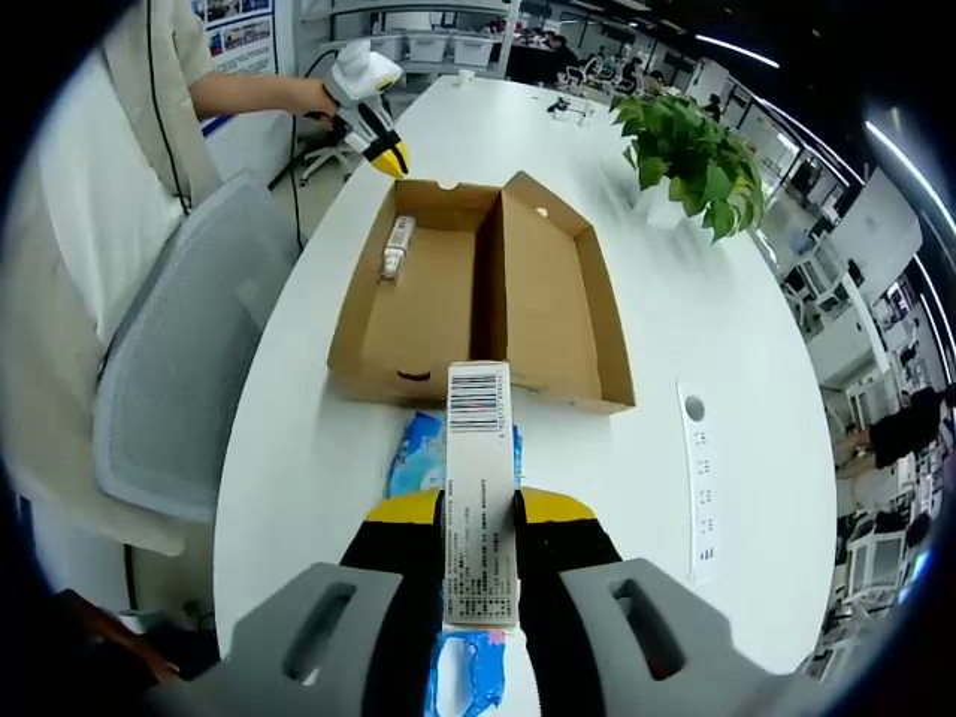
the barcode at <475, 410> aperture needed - 2 cm
